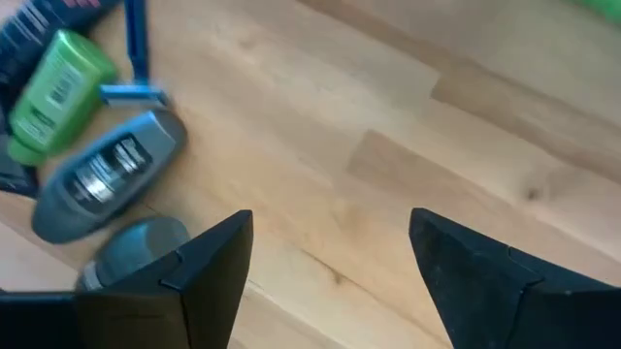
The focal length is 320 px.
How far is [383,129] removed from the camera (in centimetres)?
17.9

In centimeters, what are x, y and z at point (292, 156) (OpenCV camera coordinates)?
(-1.0, -1.0, 19.5)

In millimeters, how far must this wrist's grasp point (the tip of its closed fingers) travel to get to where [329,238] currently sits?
93

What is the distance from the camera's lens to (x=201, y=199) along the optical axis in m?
0.22

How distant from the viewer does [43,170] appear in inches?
9.56

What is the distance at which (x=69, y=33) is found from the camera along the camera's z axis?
19.5 cm

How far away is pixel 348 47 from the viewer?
17.6 centimetres

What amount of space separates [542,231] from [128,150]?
0.789 feet

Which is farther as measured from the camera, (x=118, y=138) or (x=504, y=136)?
(x=118, y=138)

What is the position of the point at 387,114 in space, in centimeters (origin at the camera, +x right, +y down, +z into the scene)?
(4.4, -3.3, 17.7)

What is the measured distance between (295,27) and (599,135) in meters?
0.17

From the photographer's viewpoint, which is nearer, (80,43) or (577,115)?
(577,115)

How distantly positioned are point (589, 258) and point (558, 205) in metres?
0.03

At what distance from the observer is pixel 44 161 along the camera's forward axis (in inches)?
9.08

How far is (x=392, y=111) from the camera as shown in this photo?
0.18m

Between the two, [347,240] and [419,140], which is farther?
[347,240]

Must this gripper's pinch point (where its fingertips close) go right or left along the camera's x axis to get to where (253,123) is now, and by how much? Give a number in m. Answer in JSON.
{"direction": "left", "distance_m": 0.045}

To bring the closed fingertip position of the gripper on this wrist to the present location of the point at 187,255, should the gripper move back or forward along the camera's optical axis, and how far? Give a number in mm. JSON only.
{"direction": "back", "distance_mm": 38}

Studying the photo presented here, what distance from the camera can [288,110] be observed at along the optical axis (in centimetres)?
19.0

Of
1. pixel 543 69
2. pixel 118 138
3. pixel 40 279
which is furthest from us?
pixel 40 279

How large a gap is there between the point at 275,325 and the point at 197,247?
0.17 meters

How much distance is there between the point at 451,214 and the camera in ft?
0.59

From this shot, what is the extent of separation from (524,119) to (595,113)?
0.03 meters

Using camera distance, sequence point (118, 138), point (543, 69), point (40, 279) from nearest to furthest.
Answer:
point (543, 69), point (118, 138), point (40, 279)

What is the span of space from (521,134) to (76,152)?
0.958ft

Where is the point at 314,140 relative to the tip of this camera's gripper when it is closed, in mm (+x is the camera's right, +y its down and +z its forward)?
(-7, -38, 81)

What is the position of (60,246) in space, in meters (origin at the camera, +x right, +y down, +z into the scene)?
(-0.203, 0.060, 0.255)
